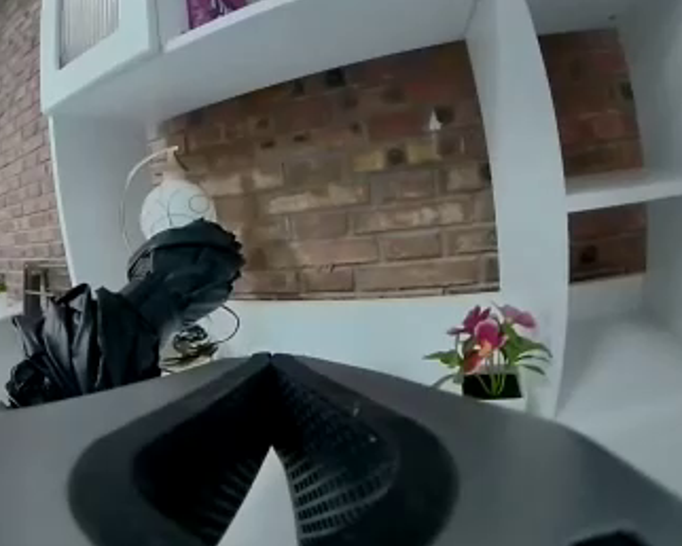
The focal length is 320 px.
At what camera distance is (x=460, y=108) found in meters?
0.539

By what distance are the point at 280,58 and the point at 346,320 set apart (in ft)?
1.504

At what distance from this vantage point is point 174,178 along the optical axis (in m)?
0.470

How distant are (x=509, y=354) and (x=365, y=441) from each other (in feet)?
0.995

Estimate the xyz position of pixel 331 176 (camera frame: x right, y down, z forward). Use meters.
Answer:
(-0.016, -0.192, 0.624)

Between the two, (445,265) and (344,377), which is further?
(445,265)

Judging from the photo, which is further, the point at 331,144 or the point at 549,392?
the point at 331,144

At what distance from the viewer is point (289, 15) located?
0.290m

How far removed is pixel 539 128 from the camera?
0.272 metres

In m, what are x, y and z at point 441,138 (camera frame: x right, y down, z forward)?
(0.195, -0.242, 0.563)

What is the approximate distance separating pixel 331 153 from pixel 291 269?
266 millimetres

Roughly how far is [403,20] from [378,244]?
40.6 centimetres

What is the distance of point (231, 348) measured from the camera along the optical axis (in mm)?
588

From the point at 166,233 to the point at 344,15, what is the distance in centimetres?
33.2

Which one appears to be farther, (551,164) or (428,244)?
(428,244)

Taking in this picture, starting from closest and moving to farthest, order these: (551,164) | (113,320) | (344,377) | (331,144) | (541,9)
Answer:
(344,377) < (113,320) < (551,164) < (541,9) < (331,144)

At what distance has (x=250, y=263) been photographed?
2.357ft

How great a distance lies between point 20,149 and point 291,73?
1.218 metres

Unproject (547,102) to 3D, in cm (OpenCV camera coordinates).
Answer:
(19.6, -14.4, 25.0)

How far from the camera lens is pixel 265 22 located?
29.4 cm

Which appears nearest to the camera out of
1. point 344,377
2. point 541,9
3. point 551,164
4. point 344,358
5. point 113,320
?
point 344,377

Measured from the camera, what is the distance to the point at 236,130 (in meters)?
0.629

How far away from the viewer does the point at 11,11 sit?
2.074ft
